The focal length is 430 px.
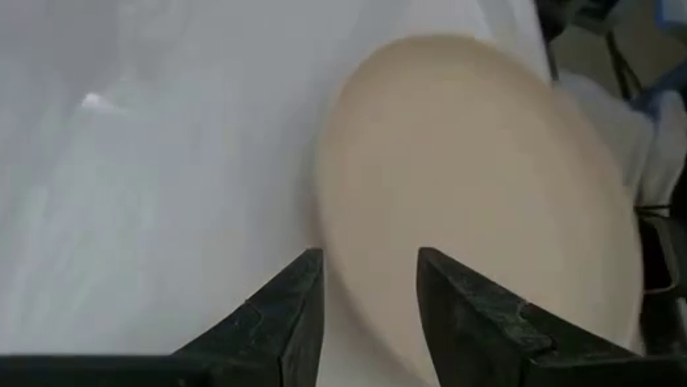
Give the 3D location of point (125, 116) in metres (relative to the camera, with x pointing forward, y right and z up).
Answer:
(0.190, -0.099, 0.035)

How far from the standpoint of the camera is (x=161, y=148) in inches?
7.63

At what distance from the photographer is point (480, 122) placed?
286 mm

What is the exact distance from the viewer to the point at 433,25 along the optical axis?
311 mm

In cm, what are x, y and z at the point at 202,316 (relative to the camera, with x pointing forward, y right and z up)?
(18.0, -6.0, -5.2)

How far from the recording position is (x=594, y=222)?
0.909 ft

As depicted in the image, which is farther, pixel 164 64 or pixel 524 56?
pixel 524 56

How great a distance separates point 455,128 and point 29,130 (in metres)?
0.230

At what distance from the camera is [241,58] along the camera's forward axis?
9.08 inches

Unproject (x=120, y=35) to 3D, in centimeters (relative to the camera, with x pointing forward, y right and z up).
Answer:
(20.4, -10.9, 7.7)

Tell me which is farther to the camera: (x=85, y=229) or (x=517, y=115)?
(x=517, y=115)

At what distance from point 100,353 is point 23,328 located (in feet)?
0.094

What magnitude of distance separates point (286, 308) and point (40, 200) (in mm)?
148

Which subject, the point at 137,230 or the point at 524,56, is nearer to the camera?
the point at 137,230

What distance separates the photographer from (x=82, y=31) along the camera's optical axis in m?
0.196

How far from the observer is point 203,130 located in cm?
20.7

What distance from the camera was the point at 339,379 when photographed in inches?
7.79

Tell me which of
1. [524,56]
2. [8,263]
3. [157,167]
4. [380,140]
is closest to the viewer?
[8,263]

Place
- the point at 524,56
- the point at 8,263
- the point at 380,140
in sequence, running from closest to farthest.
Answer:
the point at 8,263 → the point at 380,140 → the point at 524,56

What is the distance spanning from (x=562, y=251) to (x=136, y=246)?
0.798ft

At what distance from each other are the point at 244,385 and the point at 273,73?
8.36 inches

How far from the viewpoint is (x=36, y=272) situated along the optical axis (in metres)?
0.158

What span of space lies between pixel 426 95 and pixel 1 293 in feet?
0.769
